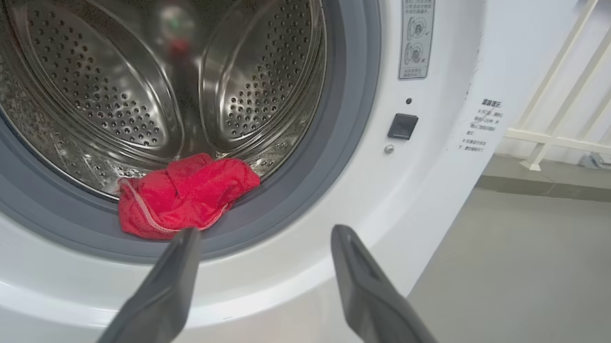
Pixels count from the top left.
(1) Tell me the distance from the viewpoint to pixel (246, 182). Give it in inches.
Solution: 13.7 inches.
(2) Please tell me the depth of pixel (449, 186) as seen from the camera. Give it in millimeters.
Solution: 341 millimeters.
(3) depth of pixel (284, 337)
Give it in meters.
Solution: 0.396 meters.
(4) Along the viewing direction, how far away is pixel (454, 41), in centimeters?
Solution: 28.2 centimeters.
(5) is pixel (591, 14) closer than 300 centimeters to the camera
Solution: Yes.
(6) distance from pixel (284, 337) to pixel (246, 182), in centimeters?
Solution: 20.4 centimeters.
